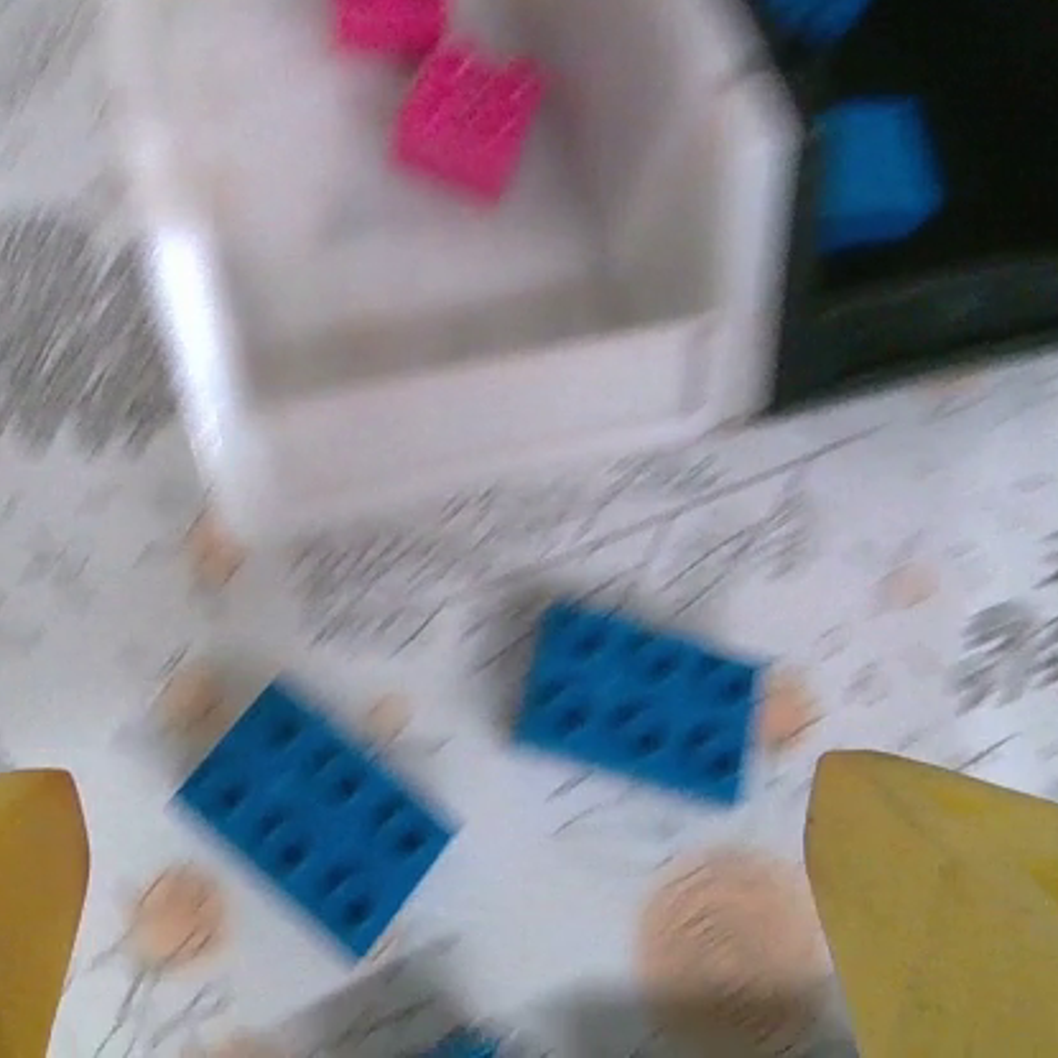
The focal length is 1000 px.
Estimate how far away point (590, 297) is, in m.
0.261
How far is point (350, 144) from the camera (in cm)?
27.2
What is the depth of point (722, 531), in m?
0.244
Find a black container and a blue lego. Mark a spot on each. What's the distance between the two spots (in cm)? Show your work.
Black container: at (1049, 19), depth ~ 25.5 cm
Blue lego: at (291, 791), depth ~ 19.4 cm
Difference in the image plane ~ 25.9 cm
Depth difference = 25.5 - 19.4 = 6.1 cm
Total distance = sqrt(difference in the image plane**2 + depth difference**2) = sqrt(25.9**2 + 6.1**2) = 26.6 cm
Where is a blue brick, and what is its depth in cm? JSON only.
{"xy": [880, 197], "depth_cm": 24.2}
